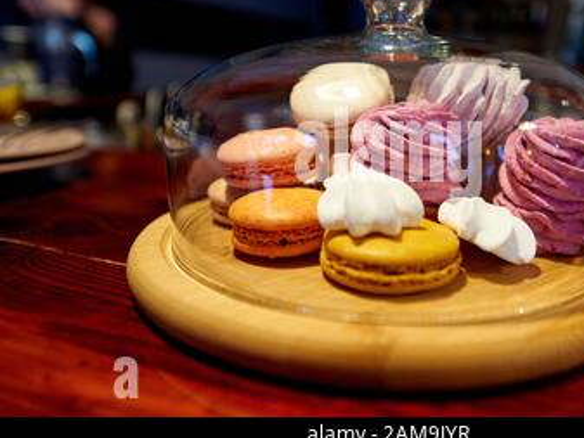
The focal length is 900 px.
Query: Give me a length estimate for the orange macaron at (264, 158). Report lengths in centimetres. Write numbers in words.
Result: Five centimetres
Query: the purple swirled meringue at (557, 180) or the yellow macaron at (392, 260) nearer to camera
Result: The yellow macaron
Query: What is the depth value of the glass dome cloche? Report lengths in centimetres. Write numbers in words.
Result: Forty-five centimetres
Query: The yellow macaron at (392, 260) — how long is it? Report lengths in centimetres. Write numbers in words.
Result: Six centimetres
